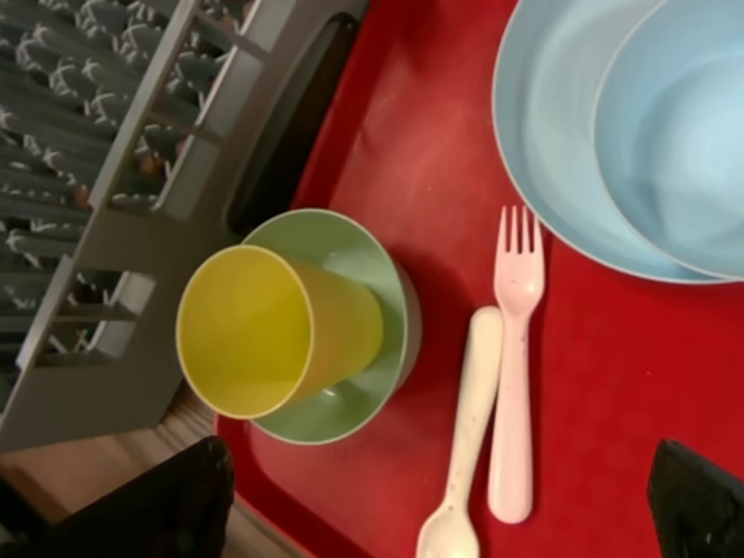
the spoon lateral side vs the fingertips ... right
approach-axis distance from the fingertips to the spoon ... 14.2 cm
